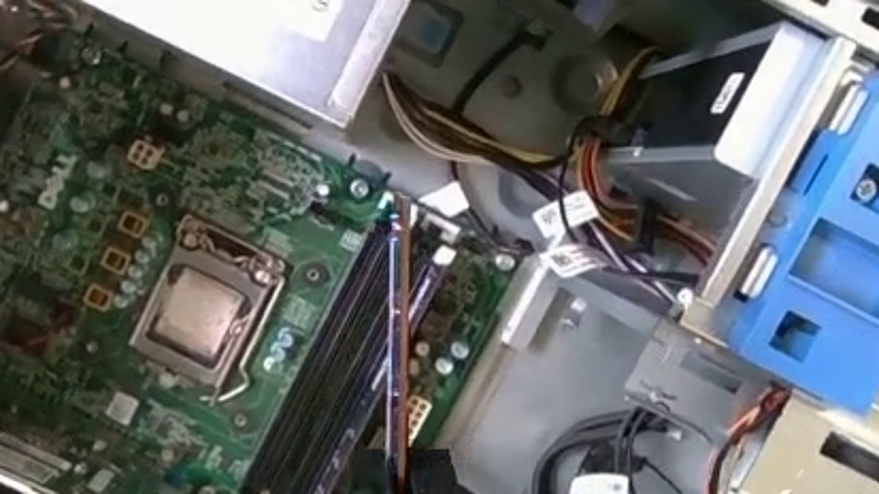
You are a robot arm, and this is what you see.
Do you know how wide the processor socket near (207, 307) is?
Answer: From the image, the width of the processor socket near (207, 307) is estimated at 4.8cm.
